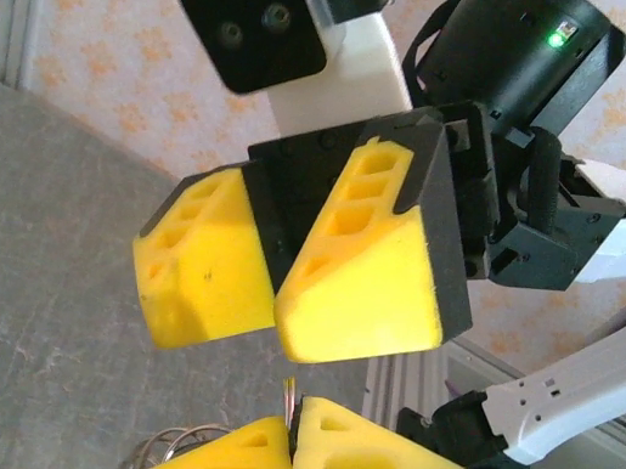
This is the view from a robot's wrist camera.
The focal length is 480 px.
delta depth the surface at (x=427, y=371) vs the surface at (x=354, y=44), in centimeters? Leave out the unit.
Answer:
54.7
What's the depth of the surface at (x=22, y=24) in this frame, in centimeters? Leave out the unit.
Answer:
68.3
How far is the surface at (x=259, y=175) from me, looking through this camera, in centimeters? Leave out the unit.
Answer:
17.2
Estimate the camera's range to the surface at (x=178, y=297). Report lengths in centimeters. Leave out the unit.
Answer:
12.3
Distance from the surface at (x=356, y=158) to the surface at (x=354, y=44), in centimeters? Leave out the unit.
Answer:
4.8
distance the surface at (x=259, y=175) and the surface at (x=427, y=371)
Report lengths in centimeters. Leave out the unit.
Answer:
60.8
Depth reading at the surface at (x=356, y=158), in centimeters? Leave out the unit.
Answer:
13.4
